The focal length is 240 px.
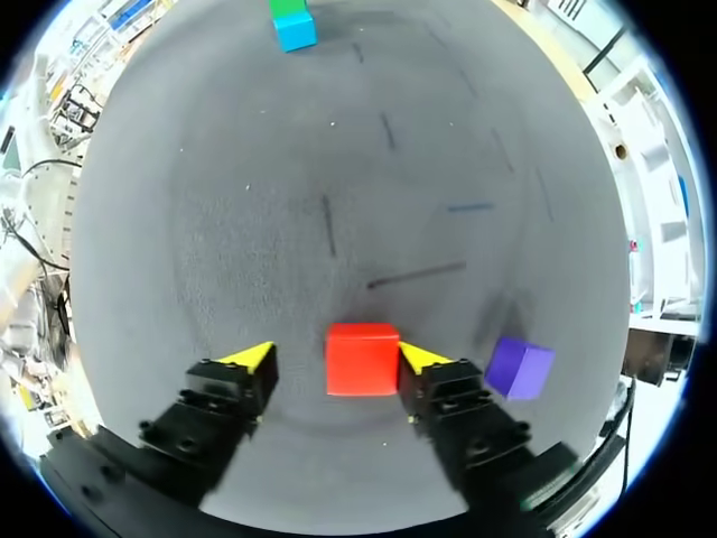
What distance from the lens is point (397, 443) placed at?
0.117 m

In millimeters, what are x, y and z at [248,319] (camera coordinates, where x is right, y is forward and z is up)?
(-55, 127, -34)

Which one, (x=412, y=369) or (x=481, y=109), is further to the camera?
(x=481, y=109)

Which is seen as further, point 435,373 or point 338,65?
point 338,65

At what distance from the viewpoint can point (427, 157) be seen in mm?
127

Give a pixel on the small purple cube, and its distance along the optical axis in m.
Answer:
[518, 368], 0.090 m

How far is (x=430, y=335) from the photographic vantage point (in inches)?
4.75

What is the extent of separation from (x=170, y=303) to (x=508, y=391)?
0.215m

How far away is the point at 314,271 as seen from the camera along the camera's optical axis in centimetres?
12.6

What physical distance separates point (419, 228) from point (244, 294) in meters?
0.105

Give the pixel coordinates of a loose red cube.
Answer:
[362, 358]

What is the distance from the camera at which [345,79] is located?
0.440 ft

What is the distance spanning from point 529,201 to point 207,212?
0.707 ft

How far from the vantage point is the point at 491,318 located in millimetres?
119

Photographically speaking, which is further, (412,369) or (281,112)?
(281,112)

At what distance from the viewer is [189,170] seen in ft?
0.446

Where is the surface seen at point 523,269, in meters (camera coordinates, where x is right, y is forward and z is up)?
(0.116, 0.120, -0.005)

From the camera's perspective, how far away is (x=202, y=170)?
13.5 centimetres

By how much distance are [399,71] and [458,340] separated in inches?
7.54
